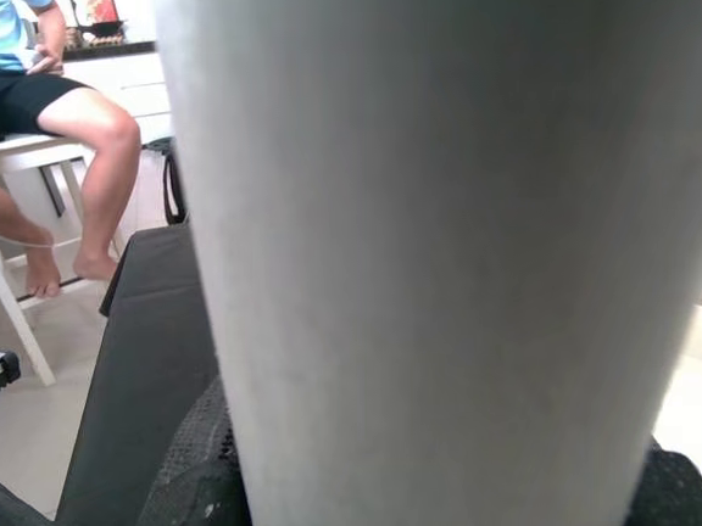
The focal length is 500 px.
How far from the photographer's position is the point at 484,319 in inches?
1.79

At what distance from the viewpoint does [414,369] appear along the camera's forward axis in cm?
4.8

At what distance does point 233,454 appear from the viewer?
0.06 metres

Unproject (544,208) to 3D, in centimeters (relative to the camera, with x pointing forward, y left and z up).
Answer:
(4.1, -1.6, 0.5)

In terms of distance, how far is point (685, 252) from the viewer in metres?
0.05

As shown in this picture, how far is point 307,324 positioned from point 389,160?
1.8 cm

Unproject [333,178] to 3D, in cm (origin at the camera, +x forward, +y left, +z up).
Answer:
(4.2, 0.2, 0.7)

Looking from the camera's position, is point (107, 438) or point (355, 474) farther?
point (107, 438)

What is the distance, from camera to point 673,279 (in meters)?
0.05

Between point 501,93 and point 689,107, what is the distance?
15mm

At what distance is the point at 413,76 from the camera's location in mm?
38

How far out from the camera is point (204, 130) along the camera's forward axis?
4.6 centimetres

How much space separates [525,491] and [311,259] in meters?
0.04

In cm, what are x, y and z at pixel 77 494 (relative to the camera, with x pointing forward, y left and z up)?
(28.2, 15.7, -13.3)

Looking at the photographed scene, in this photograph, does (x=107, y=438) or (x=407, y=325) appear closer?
(x=407, y=325)

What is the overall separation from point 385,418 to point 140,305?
0.45 metres

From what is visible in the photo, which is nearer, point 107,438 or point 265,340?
point 265,340

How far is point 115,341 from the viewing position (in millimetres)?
403

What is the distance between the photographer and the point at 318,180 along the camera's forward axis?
4.3cm
